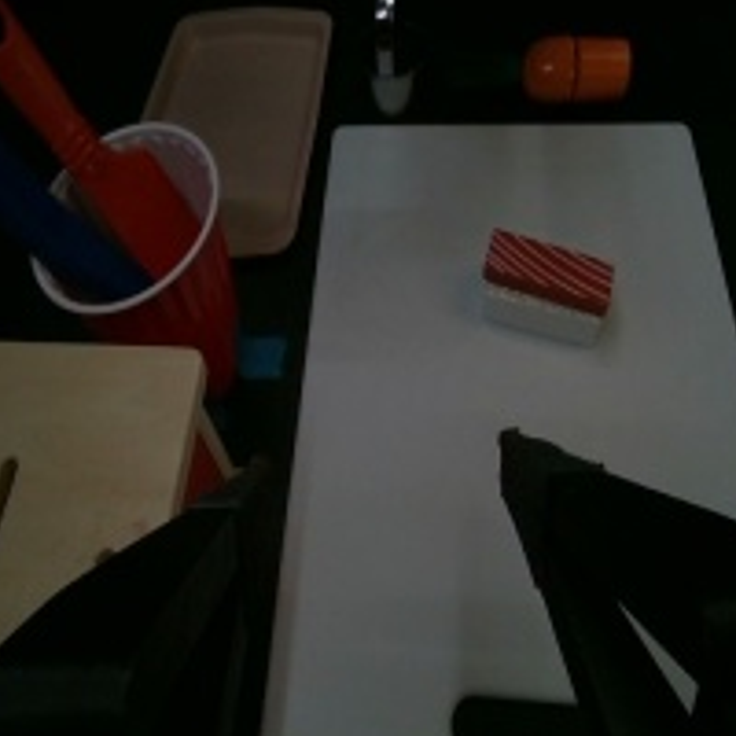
Ranking the point at (233,79) and the spot at (303,690) by distance from the camera, which comes out farther?

The point at (233,79)

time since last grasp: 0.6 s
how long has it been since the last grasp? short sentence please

it's been 0.6 s since the last grasp.

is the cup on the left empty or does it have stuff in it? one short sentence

it has things standing in it, one red and one blue.

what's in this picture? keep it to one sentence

a dim view past dark gripper fingers of a white board with a small red-striped toy sushi piece on it, with a cup of utensils, a tray and a wooden board off to the left.

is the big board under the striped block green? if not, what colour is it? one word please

white

What's the as-the-crow-flies distance from the sushi at (550,285) to the point at (233,79)? Give it in cm.

Around 28.3 cm

